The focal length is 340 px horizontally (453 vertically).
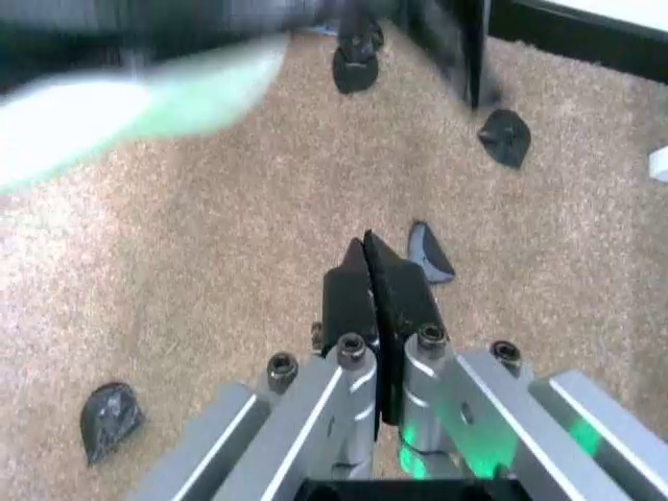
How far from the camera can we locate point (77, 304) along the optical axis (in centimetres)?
40.1

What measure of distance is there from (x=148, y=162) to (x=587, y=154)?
1.870 ft

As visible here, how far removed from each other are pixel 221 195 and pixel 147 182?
103 mm

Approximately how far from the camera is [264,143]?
0.447 m

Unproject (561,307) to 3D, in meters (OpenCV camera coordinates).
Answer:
(0.264, 0.047, 0.386)

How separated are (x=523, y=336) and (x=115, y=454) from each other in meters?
0.461

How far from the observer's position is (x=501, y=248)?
40.3 centimetres

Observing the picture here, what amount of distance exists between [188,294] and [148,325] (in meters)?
0.052

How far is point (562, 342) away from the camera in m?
0.377

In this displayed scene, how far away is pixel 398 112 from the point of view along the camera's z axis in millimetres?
449

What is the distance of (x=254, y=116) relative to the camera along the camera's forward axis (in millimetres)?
458

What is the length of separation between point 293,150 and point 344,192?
0.080m

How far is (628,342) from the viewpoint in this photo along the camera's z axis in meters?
0.376

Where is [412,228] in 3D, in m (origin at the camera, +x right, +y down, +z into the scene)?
(0.099, -0.022, 0.411)

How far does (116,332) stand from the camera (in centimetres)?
39.5

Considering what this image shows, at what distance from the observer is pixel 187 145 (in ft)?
1.487

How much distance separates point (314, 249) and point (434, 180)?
164mm

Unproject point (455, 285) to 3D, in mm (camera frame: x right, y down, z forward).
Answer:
(145, 29, 395)
